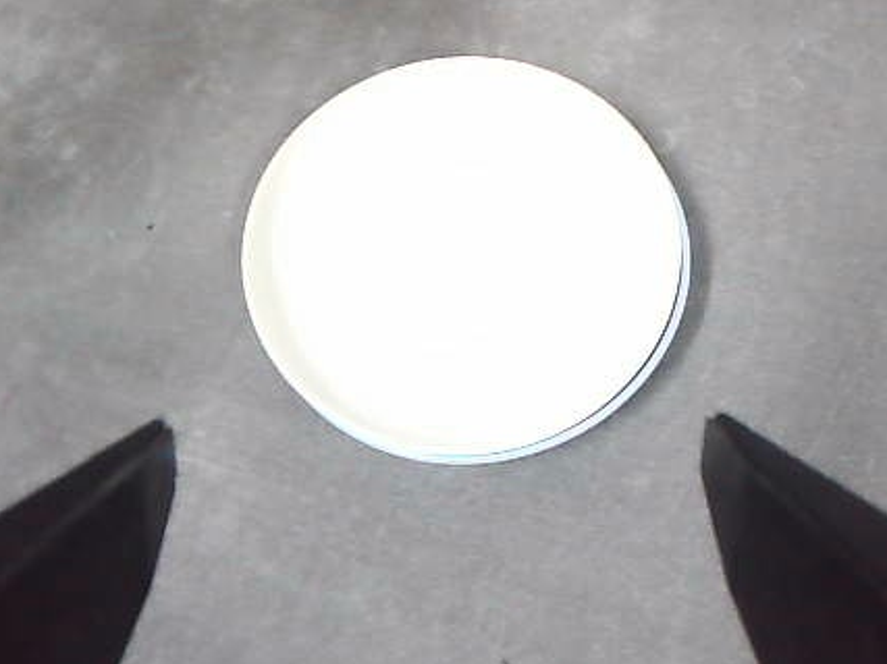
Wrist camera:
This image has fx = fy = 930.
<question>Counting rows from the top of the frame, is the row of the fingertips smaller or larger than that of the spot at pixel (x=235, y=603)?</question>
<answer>Smaller.</answer>
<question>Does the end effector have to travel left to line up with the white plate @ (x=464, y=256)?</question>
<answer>Nope.</answer>
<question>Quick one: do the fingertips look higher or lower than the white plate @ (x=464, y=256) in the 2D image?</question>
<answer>Lower.</answer>
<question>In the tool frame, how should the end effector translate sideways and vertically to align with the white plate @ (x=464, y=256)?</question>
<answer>Right: 1.3 cm and down: 10.9 cm.</answer>
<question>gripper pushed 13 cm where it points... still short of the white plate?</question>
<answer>Yep.</answer>
